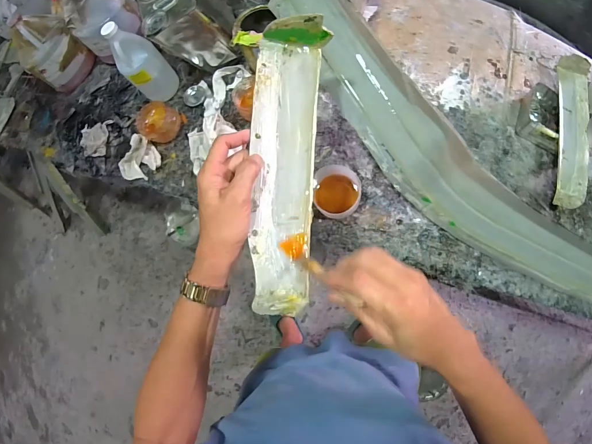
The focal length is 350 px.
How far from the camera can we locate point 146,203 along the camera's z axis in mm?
1644

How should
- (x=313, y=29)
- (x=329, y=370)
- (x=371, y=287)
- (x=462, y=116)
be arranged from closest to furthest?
(x=371, y=287)
(x=313, y=29)
(x=329, y=370)
(x=462, y=116)

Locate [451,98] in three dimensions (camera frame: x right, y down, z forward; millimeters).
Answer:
(318, -266, 655)

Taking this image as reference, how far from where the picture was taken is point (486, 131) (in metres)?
0.636

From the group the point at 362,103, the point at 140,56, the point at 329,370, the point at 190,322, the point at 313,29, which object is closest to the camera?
the point at 190,322

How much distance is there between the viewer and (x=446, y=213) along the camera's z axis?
58.2 centimetres

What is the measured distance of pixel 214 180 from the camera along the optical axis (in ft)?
1.092

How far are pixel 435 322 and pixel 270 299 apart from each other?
162mm

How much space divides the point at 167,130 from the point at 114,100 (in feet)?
0.705

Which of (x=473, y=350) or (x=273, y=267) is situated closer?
(x=473, y=350)

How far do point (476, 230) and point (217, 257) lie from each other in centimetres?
46.6

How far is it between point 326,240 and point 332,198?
79mm

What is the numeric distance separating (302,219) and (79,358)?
1.858 m

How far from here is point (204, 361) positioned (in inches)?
13.55

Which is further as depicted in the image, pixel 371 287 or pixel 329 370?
pixel 329 370

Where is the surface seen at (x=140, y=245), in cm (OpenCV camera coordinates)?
(-76.8, 10.2, 162.0)

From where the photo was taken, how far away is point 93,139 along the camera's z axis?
695 mm

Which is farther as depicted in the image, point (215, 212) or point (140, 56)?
point (140, 56)

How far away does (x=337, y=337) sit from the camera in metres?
0.603

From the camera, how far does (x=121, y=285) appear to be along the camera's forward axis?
1574 mm

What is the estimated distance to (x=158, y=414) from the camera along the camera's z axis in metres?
0.305

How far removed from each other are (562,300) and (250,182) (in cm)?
66.4

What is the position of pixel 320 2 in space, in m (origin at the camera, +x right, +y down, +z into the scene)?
(0.027, -0.335, 0.462)
